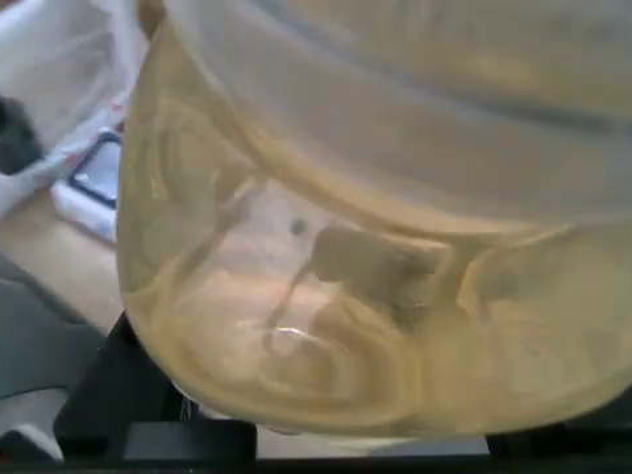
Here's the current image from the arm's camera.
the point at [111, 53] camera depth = 62.7 cm
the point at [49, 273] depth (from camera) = 50.9 cm
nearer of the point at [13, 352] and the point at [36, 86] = the point at [36, 86]
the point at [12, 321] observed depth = 114.0 cm
